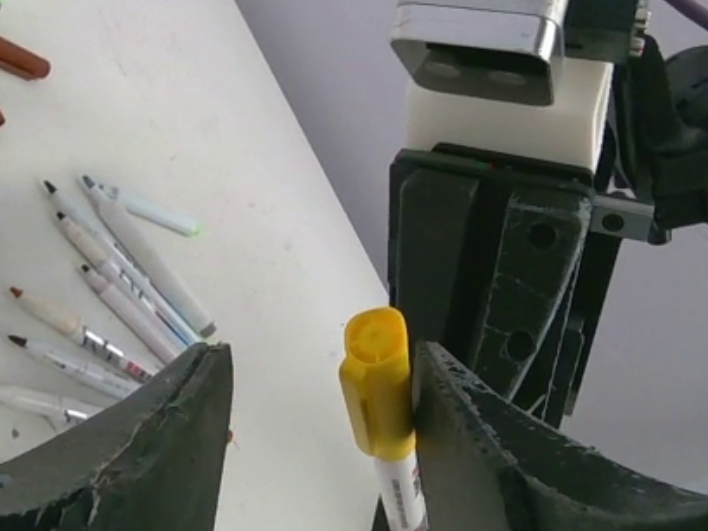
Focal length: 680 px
Where along the depth axis is pixel (450, 30), counting from the camera? [centimetres] No need to be exact. Return JSON. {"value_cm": 16}
What's the distance from my viewpoint to pixel (534, 460)? [centimetres] No need to be exact. Return JSON. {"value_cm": 8}
Of pixel (75, 21) and pixel (589, 277), which one is farther from the camera? Return JSON. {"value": "pixel (75, 21)"}
does pixel (38, 146) exceed 60cm in distance from the camera
Return JSON. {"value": false}
